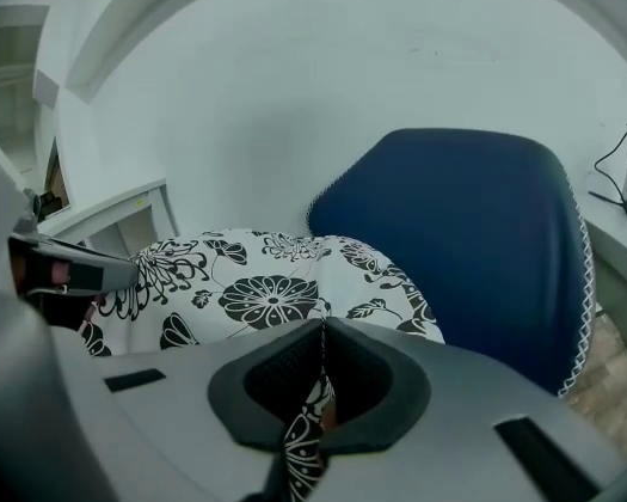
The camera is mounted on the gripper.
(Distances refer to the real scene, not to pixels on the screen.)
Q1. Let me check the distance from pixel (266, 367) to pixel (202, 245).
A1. 195 mm

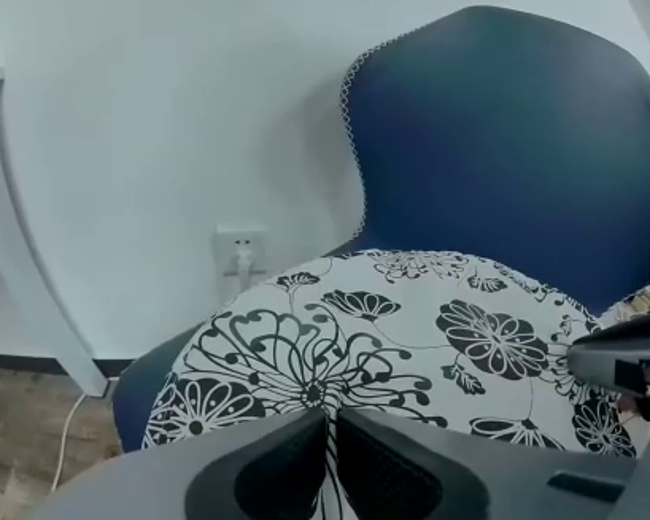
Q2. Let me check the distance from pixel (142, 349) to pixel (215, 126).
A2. 458 mm

